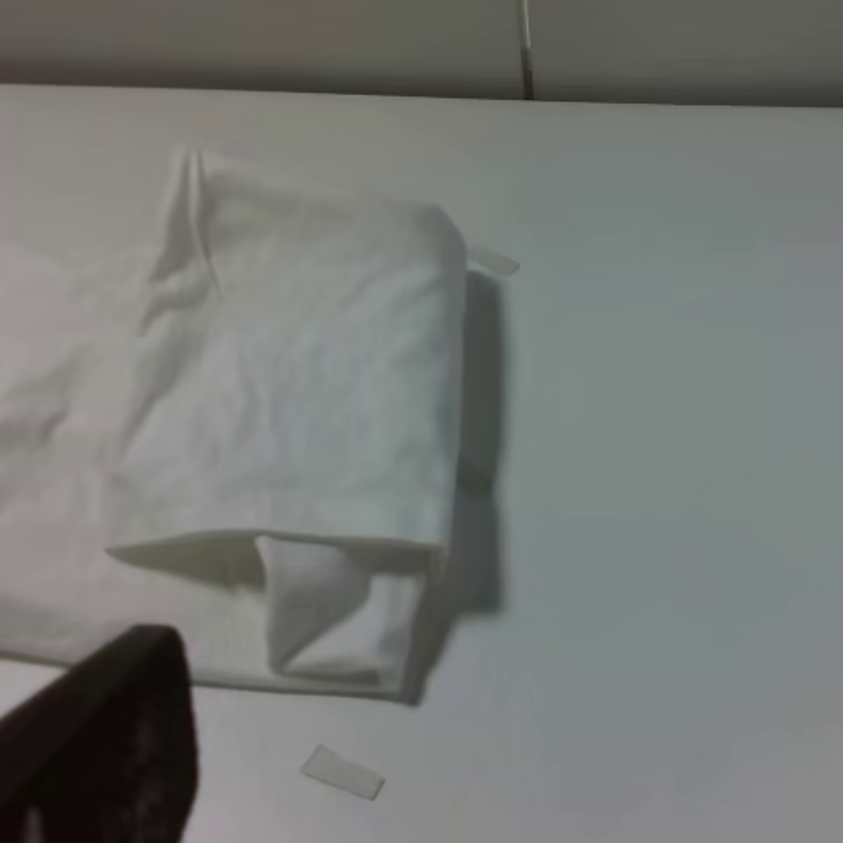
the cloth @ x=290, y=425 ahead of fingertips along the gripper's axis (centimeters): 31.0
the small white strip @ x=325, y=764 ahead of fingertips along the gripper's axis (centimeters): 20.2
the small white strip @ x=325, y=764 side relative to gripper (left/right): left
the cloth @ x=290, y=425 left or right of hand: left
